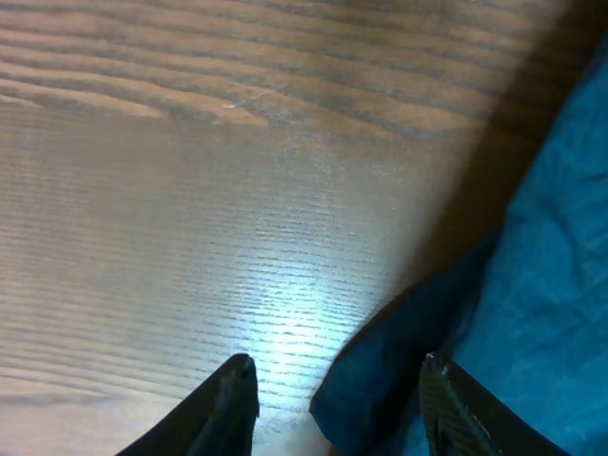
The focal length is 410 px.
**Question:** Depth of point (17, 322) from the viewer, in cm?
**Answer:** That's 27.9 cm.

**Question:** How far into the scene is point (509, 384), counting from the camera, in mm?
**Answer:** About 197 mm.

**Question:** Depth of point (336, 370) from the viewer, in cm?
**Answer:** About 25.5 cm.

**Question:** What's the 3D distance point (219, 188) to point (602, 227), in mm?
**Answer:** ~204 mm

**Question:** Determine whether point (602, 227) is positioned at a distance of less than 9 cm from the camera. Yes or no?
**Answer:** No

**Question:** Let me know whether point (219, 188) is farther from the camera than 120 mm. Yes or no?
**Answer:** Yes

